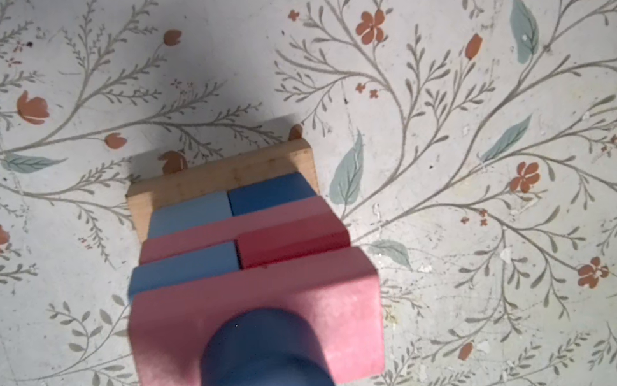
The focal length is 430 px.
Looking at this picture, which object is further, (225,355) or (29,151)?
(29,151)

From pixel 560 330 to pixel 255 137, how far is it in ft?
0.678

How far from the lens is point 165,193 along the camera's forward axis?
163mm

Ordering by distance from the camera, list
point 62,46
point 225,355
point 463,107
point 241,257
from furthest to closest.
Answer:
point 463,107 > point 62,46 > point 241,257 > point 225,355

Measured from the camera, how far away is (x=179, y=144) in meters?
0.172

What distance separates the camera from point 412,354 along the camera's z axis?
24.1 cm

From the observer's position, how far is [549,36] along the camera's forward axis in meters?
0.200

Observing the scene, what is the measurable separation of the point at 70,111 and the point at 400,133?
138mm

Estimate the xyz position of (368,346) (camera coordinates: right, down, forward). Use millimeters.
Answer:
(15, 36, 113)

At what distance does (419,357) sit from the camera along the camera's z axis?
24.2 cm

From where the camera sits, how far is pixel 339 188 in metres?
0.197

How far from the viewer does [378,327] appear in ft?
0.366

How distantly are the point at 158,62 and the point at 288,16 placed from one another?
54 mm

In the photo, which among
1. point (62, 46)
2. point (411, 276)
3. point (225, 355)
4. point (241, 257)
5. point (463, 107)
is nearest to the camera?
point (225, 355)

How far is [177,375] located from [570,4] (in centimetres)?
21.0

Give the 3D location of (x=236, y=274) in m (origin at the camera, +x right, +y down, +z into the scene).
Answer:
(-0.019, 0.020, 0.111)

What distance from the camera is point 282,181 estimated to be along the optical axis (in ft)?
0.540

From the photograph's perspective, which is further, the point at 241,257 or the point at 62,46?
the point at 62,46

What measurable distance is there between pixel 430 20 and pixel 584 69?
82 mm

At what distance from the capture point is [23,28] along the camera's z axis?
143 millimetres

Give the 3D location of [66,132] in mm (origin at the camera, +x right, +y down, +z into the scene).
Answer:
(-95, -22, 158)

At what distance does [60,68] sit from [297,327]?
12.6 cm

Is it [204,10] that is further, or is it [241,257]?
[204,10]
